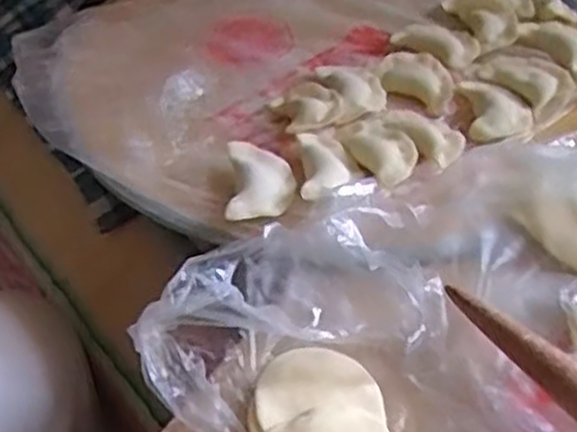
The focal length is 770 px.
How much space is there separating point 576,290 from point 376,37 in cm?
23.4

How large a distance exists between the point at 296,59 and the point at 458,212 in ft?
0.57

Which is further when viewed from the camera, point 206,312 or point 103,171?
point 103,171

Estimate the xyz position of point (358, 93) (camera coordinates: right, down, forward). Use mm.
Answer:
(43, -74, 466)

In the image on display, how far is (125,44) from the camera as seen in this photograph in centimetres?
50.3

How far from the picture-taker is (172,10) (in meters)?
0.54

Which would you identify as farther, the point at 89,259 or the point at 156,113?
the point at 89,259

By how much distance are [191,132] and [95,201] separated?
12.6cm

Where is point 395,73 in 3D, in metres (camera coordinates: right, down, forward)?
(0.067, -0.089, 0.483)

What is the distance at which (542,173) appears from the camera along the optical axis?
0.39 m

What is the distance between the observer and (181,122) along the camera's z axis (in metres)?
0.45

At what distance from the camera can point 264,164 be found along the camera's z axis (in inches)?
16.34

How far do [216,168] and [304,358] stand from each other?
13.1cm

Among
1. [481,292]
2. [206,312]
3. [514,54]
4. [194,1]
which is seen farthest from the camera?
[194,1]

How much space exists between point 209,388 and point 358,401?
6.4cm

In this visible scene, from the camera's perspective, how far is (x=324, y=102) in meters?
0.45

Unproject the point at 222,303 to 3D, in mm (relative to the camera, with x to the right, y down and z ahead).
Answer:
(-28, 37, 325)

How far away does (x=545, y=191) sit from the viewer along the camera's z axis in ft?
1.28

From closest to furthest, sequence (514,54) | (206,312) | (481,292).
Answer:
(206,312) → (481,292) → (514,54)

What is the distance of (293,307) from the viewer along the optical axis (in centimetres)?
34.8

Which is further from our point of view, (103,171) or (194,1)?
(194,1)

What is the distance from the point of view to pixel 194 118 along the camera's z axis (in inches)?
18.02

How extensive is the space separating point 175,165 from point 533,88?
0.22 m
